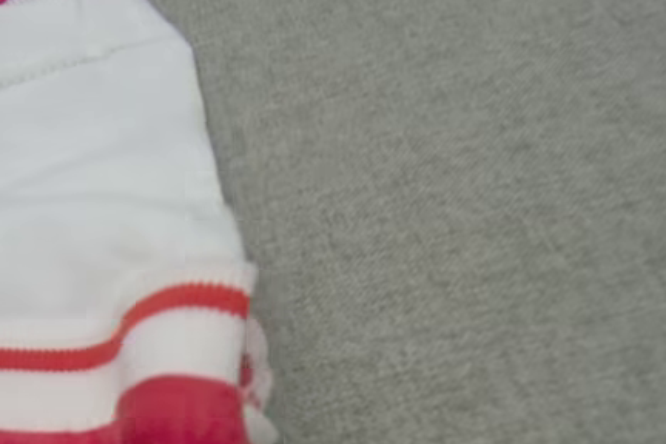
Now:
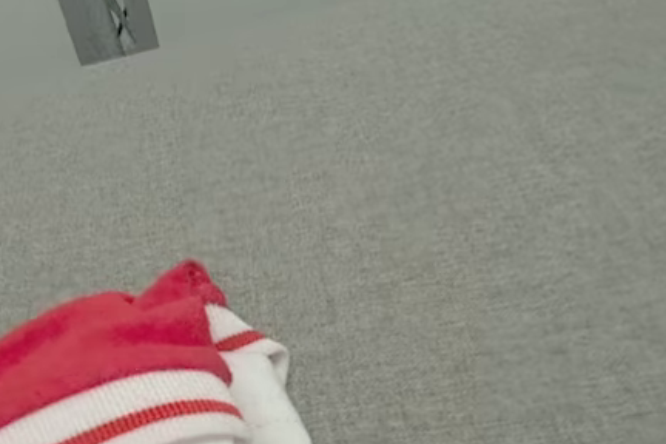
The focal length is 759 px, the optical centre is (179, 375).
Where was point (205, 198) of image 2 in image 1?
hidden
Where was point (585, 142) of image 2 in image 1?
out of view
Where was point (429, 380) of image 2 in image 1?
[364, 202]
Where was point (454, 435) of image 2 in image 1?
[398, 259]
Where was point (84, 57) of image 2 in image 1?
out of view
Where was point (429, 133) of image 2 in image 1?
out of view
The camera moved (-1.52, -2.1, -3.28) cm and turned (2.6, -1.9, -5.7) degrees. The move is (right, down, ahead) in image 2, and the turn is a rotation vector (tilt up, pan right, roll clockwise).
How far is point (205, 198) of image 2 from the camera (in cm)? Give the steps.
In image 1: hidden, so can't triangulate
Depth ≈ 22.5 cm
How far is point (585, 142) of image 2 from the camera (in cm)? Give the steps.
In image 1: out of view, so can't triangulate
Depth ≈ 20.5 cm
